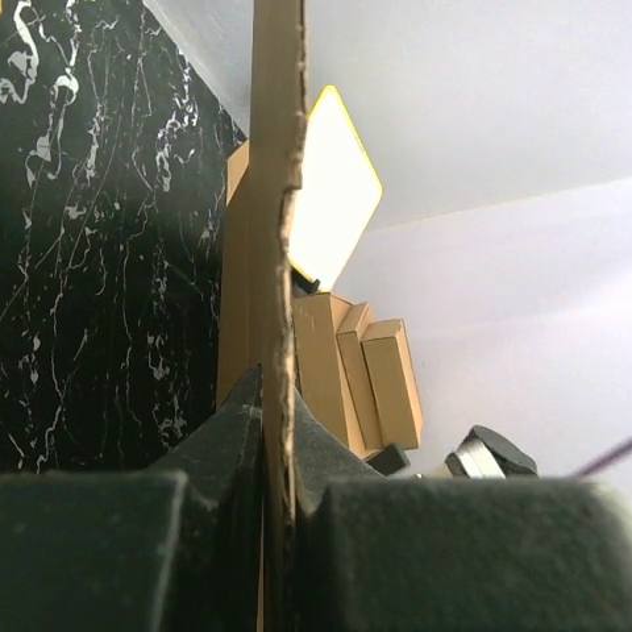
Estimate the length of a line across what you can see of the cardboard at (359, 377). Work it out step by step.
Actual size ~ 22.3 cm
Endpoints: (353, 306), (365, 447)
Size in the image = sqrt((365 - 353)**2 + (447 - 306)**2) = 142 px
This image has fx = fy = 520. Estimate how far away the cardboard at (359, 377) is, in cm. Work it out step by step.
Depth = focal length * actual size / size in the image = 520 * 22.3 / 142 = 81.7 cm
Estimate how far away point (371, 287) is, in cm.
104.2
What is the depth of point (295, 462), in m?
0.082
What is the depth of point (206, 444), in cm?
9.1
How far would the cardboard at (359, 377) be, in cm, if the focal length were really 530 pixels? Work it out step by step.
Depth = focal length * actual size / size in the image = 530 * 22.3 / 142 = 83.2 cm
